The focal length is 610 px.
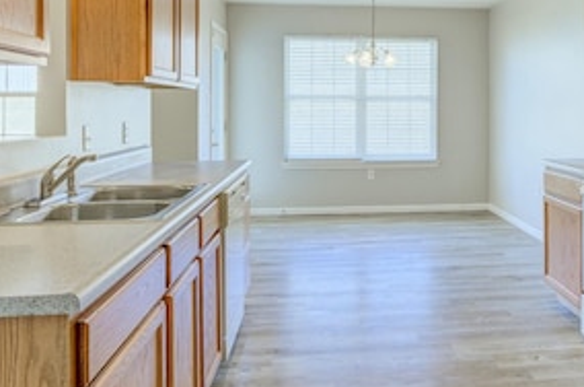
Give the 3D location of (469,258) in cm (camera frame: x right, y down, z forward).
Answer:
(151, 54, 510)

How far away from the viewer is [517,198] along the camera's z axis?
6.28m

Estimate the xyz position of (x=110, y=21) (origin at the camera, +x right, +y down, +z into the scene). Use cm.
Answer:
(-77, -75, 272)

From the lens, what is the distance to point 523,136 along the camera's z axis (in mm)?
6005

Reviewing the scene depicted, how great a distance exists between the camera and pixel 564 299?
3.62m

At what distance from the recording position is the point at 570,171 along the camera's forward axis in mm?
3408

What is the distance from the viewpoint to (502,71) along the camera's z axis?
21.6 feet

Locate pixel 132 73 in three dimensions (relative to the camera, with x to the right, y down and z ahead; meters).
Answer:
(-0.67, -0.53, 2.75)

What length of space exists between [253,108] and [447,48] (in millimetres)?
2434

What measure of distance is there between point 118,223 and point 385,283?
2.84 m

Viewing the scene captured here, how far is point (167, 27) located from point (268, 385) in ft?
5.83

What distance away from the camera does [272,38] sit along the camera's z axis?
7.11 metres

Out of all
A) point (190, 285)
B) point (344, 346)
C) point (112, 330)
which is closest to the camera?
point (112, 330)

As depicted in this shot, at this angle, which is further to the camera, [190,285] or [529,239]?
[529,239]

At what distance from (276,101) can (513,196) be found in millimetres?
2917

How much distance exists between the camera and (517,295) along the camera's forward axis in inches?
162

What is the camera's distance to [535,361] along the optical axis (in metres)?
3.10

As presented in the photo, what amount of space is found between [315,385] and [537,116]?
374 centimetres

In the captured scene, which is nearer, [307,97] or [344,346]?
[344,346]

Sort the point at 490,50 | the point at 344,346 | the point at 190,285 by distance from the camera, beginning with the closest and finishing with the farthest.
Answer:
the point at 190,285 < the point at 344,346 < the point at 490,50

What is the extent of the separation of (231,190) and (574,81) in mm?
3041

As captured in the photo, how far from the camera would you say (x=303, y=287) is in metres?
4.51

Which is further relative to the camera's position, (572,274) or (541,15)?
(541,15)
